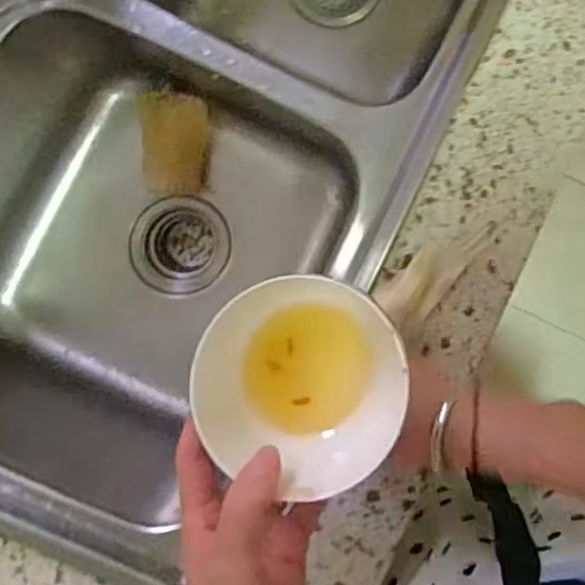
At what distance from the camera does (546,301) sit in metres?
1.292

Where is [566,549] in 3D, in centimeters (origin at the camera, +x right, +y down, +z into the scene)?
(19.3, 17.3, 45.1)

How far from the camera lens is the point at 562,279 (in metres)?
1.273

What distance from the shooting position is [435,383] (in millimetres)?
527

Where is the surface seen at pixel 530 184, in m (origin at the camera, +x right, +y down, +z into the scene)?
(0.202, -0.090, 0.500)

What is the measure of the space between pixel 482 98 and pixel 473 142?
0.040 metres

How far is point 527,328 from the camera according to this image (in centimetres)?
123.2

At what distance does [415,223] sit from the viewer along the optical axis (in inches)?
20.20

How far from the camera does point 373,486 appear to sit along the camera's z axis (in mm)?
542

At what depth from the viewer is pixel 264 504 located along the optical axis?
0.355 m

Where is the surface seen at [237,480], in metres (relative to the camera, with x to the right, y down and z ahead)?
(-0.022, 0.090, 0.358)

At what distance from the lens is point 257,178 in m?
0.726

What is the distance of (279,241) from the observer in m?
0.729
